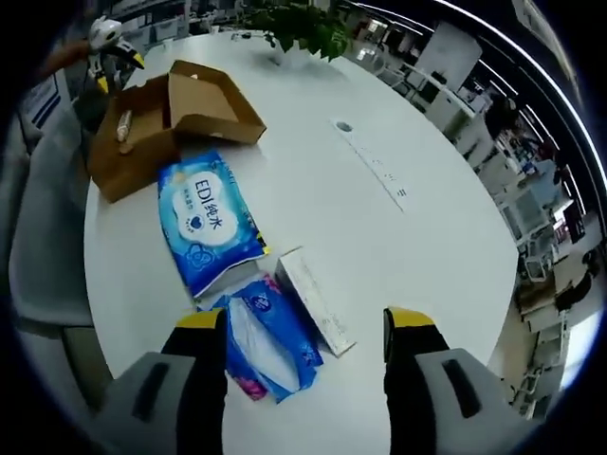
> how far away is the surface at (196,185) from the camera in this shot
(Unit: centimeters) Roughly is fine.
About 24 centimeters
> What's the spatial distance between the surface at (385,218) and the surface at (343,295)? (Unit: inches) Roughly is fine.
About 6 inches
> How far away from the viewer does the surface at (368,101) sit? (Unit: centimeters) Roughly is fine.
About 58 centimeters
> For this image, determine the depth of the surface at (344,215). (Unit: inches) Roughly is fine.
About 12 inches
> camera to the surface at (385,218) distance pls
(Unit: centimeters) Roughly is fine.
About 33 centimeters
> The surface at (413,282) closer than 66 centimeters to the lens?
Yes
